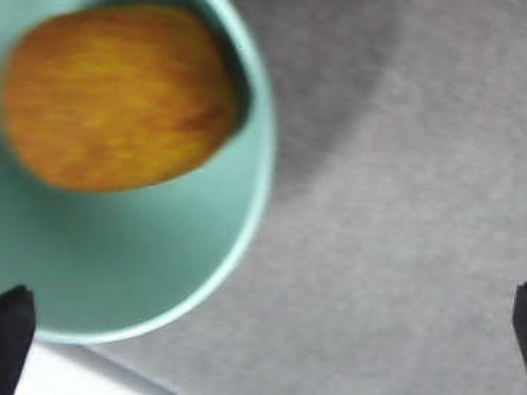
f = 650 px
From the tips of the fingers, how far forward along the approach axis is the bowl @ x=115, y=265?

The bowl @ x=115, y=265 is 74 millimetres ahead.

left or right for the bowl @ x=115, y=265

Confirmed: left.

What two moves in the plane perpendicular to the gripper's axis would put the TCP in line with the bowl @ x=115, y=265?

You'd move 51 millimetres left and 36 millimetres down.

